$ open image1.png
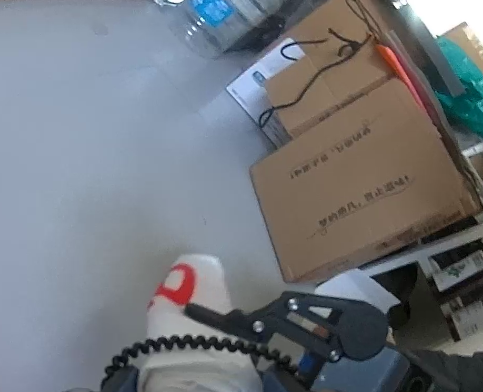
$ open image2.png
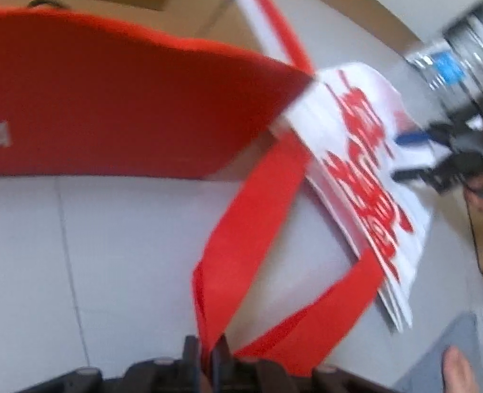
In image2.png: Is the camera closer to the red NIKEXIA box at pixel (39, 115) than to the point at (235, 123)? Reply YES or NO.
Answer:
YES
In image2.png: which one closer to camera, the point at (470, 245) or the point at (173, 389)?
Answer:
The point at (173, 389).
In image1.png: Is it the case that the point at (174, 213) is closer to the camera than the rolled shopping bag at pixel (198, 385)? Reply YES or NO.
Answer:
NO
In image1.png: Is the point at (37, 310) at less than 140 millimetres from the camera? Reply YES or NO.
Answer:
NO
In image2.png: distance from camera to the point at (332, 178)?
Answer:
Roughly 298 millimetres.
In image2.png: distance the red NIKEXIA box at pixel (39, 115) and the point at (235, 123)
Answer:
Somewhere around 102 millimetres.
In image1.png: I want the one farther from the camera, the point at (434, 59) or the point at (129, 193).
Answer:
Probably the point at (434, 59).
